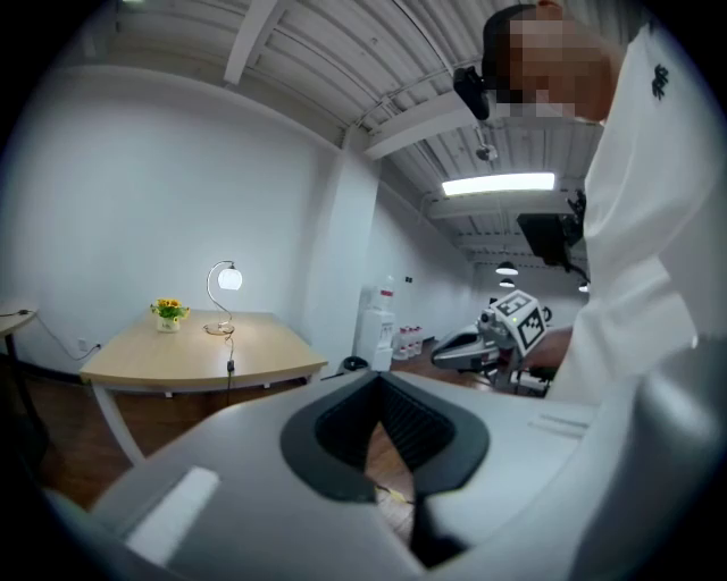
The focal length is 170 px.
Can you tell how far the spot at pixel column 224, row 378 is from the camera? Round it. It's roughly 43 cm from the lens.
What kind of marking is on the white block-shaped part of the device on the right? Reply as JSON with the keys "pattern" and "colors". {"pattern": "square fiducial-style markers", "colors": ["black", "white"]}
please estimate depth for the desk lamp located at column 228, row 278
Round it. It's roughly 77 cm from the lens.
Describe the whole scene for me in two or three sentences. This is a wide fisheye view of a room with pale walls, exposed ceiling beams and a dark wooden floor, with dark gripper jaws in the foreground. A light wood table on the left holds a lit lamp and a small pot of yellow flowers. On the right stands a person in a white top with a blurred face, and a water dispenser is against the wall farther back.
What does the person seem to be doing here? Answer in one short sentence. They seem to be operating hand-held grippers while wearing a head-mounted device, perhaps to record a demonstration.
